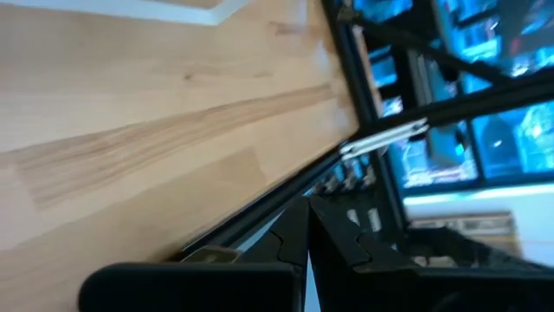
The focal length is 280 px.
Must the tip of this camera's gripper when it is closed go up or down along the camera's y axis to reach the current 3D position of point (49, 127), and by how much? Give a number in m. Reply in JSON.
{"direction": "up", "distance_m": 0.037}

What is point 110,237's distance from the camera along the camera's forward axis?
17.6 cm

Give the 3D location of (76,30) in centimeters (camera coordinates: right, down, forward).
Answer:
(-13.3, -8.4, 18.1)

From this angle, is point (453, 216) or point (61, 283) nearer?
point (61, 283)

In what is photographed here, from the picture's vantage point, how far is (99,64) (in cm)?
18.8

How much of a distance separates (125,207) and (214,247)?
0.228 feet

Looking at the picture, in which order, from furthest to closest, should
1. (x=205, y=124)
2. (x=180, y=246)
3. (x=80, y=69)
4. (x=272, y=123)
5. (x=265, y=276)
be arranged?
1. (x=272, y=123)
2. (x=205, y=124)
3. (x=180, y=246)
4. (x=80, y=69)
5. (x=265, y=276)

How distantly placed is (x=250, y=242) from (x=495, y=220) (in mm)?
3195

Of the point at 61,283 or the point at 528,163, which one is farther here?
the point at 528,163

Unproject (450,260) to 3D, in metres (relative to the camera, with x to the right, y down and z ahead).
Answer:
(0.310, 0.184, 0.503)

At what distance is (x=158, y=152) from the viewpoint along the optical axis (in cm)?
21.2

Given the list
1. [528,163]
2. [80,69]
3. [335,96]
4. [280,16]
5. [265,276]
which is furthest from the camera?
[528,163]

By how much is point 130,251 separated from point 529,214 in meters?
3.338

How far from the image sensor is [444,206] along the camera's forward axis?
2.899 metres

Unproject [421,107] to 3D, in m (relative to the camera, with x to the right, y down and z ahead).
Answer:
(0.240, -0.087, 0.472)

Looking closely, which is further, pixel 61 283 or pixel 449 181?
pixel 449 181

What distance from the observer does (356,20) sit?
18.69 inches

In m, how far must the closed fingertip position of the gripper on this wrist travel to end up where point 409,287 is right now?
0.073

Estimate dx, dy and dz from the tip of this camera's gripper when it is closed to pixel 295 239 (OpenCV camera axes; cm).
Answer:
(-0.6, 0.1, -4.0)

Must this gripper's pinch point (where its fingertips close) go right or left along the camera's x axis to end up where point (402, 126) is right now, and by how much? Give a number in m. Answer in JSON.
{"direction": "right", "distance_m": 0.198}

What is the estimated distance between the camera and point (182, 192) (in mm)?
222

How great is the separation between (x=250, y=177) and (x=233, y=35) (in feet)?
0.513

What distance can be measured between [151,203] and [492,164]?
10.857 feet

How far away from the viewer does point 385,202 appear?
1.760 ft

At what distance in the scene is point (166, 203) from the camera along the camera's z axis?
210 millimetres

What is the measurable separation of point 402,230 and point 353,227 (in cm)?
53.7

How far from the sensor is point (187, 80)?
0.245 meters
